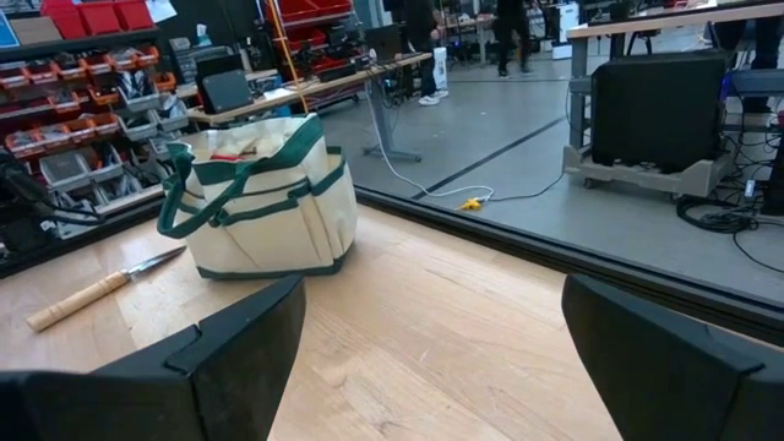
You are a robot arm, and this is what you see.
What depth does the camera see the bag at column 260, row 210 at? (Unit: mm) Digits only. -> 354
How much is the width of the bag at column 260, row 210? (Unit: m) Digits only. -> 0.177
